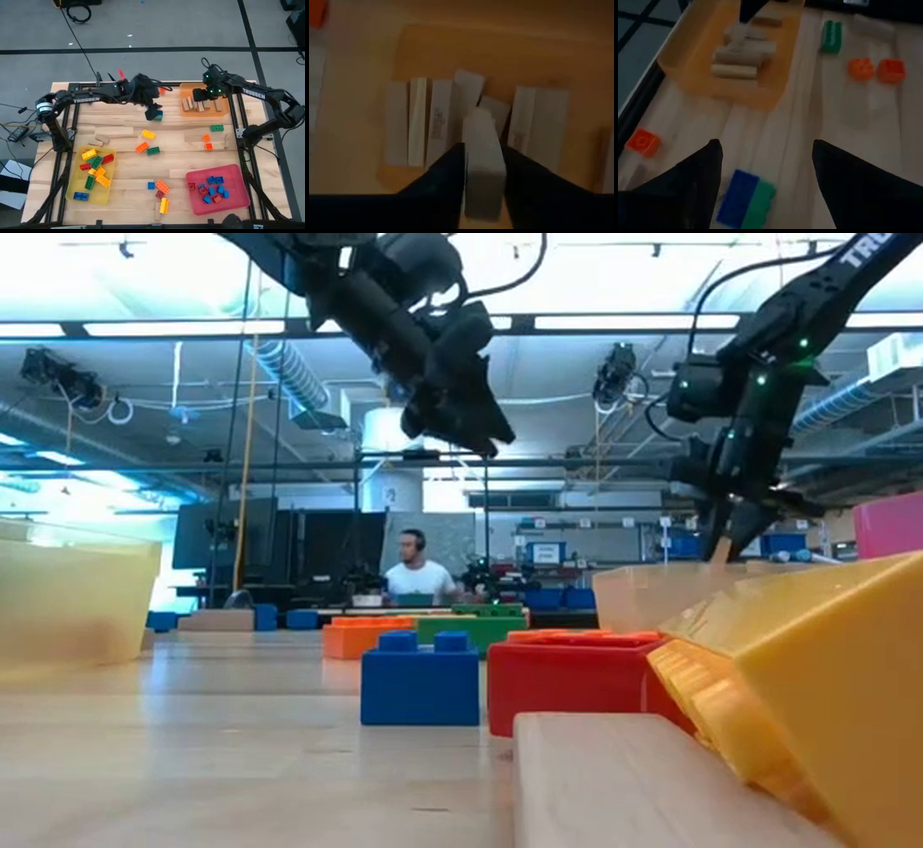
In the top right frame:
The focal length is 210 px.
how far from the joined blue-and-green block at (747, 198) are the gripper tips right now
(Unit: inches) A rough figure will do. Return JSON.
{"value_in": 6}
